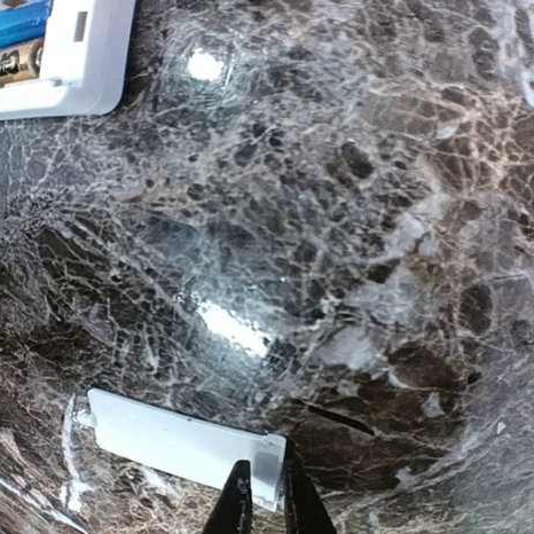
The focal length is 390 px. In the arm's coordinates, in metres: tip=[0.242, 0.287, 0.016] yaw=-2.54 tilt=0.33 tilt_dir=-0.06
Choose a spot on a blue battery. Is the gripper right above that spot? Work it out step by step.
Blue battery: at (14, 25)
Where the gripper would land: (271, 467)
Gap right in the image ≈ -0.056 m
Gap up in the image ≈ 0.113 m
Image right, in the arm's axes = (cos(yaw), sin(yaw)) = (cos(-2.54), sin(-2.54)) = (-0.824, -0.566)
Image up, in the arm's axes = (-sin(yaw), cos(yaw)) = (0.566, -0.824)
Move = gap right × image right + gap up × image up = -0.056 × (-0.824, -0.566) + 0.113 × (0.566, -0.824) = (0.110, -0.061) m
Goal = tip + move = (0.242, 0.287) + (0.110, -0.061) = (0.352, 0.226) m
Distance to move = √(0.110² + (-0.061)²) = 0.126 m
Lined up (within 0.02 m)? 0.126 ≥ 0.02, so no
